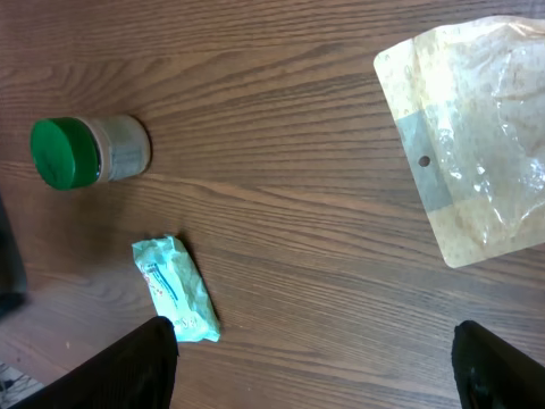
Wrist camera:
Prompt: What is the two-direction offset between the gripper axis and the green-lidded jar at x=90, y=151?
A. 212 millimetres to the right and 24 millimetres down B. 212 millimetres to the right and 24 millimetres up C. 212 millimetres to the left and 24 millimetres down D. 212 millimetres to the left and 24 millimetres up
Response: C. 212 millimetres to the left and 24 millimetres down

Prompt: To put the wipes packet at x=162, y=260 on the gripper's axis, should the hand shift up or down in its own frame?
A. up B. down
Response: B. down

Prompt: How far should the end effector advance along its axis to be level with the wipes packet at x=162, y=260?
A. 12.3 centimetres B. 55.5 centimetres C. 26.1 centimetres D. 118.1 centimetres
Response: C. 26.1 centimetres

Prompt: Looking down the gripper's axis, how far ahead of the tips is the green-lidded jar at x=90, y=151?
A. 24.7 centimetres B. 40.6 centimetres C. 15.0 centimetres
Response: A. 24.7 centimetres

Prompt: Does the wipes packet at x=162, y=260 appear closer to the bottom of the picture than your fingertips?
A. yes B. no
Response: B. no

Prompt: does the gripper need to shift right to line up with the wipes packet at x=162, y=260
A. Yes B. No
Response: B. No

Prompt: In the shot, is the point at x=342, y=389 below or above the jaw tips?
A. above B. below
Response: B. below

